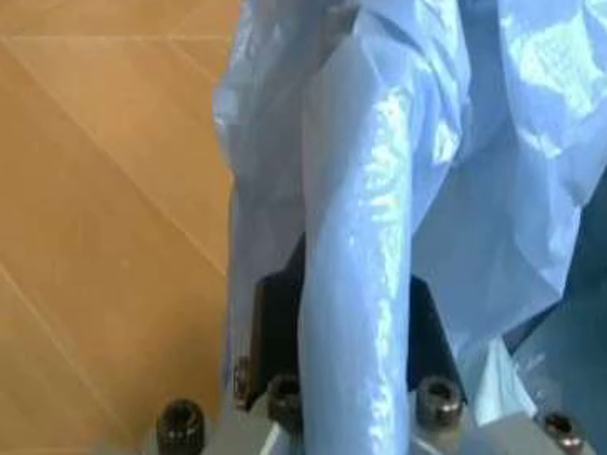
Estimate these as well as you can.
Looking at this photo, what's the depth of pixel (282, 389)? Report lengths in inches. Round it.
I'd say 4 inches.
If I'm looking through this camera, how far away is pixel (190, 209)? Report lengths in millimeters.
Roughly 543 millimeters from the viewpoint.
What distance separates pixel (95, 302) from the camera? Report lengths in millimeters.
Around 485 millimeters.
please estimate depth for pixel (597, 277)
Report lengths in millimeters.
Close to 231 millimeters.
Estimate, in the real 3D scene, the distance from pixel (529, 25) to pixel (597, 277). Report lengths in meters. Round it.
Somewhere around 0.15 meters.
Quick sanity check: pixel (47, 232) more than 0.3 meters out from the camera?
yes
